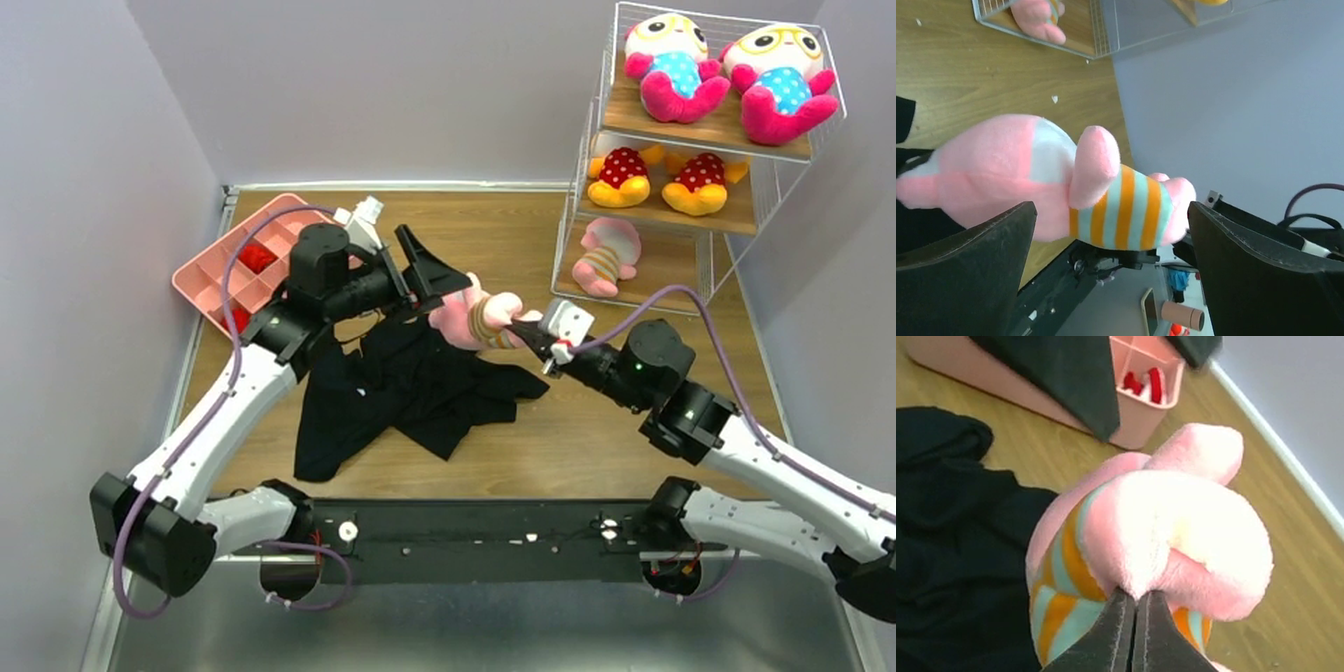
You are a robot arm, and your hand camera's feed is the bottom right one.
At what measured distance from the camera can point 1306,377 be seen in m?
0.721

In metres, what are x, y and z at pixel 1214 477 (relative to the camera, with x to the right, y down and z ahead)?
(0.034, -0.009, 0.185)

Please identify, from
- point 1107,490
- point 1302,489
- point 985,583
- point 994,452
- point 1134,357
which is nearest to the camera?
point 1107,490

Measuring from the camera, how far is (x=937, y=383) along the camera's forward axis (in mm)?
590

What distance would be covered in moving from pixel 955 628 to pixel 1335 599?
1.440 ft

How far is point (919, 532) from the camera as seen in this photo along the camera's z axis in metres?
0.434

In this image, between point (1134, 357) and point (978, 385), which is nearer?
point (978, 385)

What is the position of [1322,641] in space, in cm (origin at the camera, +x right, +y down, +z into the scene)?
(22.6, 15.3, 55.4)

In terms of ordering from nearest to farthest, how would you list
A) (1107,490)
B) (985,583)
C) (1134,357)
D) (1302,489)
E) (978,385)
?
(1107,490) → (985,583) → (978,385) → (1134,357) → (1302,489)

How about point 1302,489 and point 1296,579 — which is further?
point 1302,489

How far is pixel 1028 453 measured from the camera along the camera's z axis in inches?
22.62

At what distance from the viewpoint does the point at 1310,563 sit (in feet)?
2.059

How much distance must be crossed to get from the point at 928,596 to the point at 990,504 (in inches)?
4.20

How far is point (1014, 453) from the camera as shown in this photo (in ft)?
1.859

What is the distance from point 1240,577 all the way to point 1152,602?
26mm

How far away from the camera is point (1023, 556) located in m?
0.480

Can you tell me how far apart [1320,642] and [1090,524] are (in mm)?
493

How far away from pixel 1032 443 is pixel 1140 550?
0.471 metres

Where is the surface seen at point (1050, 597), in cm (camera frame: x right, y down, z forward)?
(-2.1, 2.9, 15.9)

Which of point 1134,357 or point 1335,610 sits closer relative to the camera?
point 1335,610

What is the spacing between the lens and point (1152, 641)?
99 millimetres

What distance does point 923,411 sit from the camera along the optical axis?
481 mm

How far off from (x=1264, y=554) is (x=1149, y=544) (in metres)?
0.033
